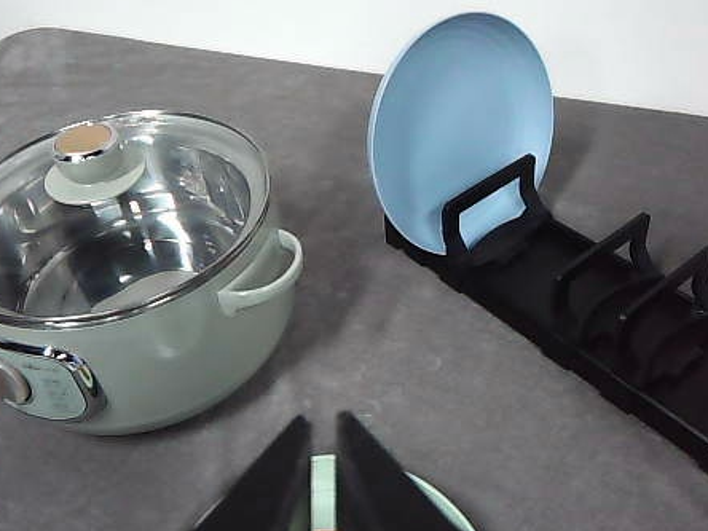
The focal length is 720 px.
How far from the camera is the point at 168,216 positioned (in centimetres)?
61.1

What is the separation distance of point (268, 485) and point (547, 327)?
48.5 centimetres

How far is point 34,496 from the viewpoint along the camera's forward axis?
503 mm

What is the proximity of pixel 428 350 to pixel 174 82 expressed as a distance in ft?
1.809

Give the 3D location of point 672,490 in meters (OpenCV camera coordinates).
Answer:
(0.206, 0.146, 0.481)

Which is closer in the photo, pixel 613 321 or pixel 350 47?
pixel 613 321

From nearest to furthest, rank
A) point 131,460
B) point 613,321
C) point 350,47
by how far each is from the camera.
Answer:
point 131,460
point 613,321
point 350,47

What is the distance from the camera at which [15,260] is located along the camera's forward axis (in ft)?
1.817

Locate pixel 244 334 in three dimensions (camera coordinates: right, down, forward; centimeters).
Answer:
(-7.6, 4.8, 50.0)

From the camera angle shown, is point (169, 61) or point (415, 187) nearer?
point (415, 187)

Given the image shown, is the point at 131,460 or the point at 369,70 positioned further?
the point at 369,70

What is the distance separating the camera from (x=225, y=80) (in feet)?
3.033

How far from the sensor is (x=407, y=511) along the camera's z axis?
0.297ft

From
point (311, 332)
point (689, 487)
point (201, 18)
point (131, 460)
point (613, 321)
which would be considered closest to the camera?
point (689, 487)

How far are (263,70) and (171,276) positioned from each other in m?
0.415

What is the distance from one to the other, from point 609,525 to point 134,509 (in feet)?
1.028

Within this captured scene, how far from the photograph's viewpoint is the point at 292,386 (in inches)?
22.00

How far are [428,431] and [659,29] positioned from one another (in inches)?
19.61

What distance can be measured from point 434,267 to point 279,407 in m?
0.190

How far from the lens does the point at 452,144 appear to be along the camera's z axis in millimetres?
626

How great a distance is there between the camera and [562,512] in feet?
1.555

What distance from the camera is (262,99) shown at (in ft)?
2.897

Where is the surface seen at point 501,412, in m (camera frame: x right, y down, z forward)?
(0.107, 0.107, 0.531)
